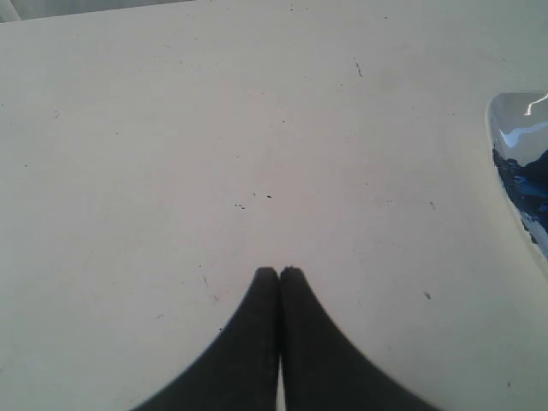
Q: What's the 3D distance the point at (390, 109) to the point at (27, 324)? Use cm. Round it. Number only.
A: 32
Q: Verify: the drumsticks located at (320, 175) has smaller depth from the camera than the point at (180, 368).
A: Drumsticks not visible
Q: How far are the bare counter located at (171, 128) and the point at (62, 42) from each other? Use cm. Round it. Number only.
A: 24
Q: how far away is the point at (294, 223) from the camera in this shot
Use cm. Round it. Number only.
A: 29
